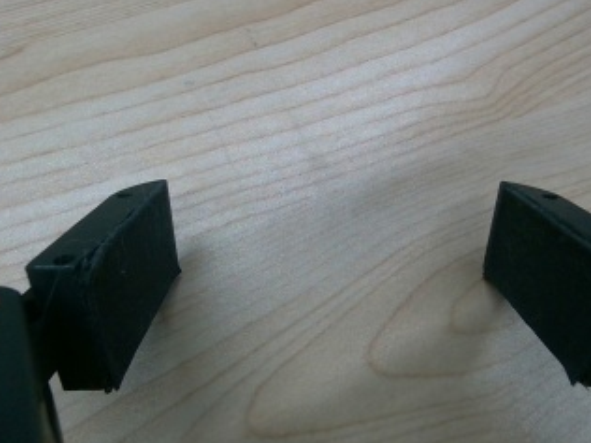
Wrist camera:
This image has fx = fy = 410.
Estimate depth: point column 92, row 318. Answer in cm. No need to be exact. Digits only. 6
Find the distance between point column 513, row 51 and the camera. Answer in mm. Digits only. 130
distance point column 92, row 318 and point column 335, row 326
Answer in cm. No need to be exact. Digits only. 5
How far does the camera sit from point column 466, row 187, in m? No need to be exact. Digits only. 0.11
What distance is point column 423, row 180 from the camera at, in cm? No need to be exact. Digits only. 11
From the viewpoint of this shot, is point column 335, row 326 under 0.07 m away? no
